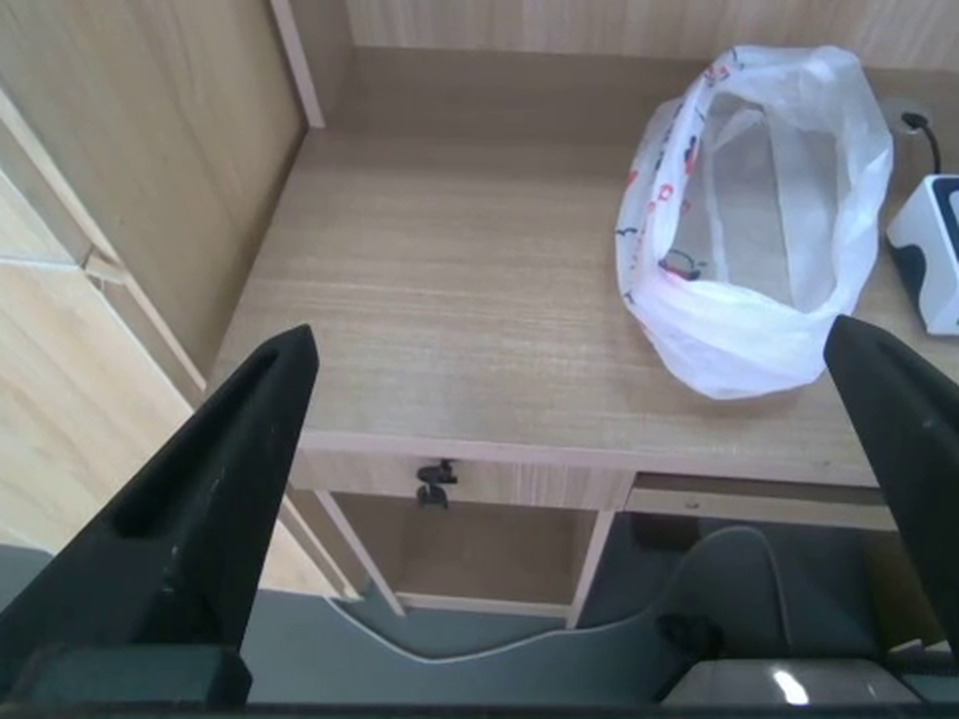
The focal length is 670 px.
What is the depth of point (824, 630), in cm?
107.4
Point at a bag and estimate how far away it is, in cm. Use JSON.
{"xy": [758, 178], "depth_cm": 60.1}
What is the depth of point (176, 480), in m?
0.092
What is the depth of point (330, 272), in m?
0.545
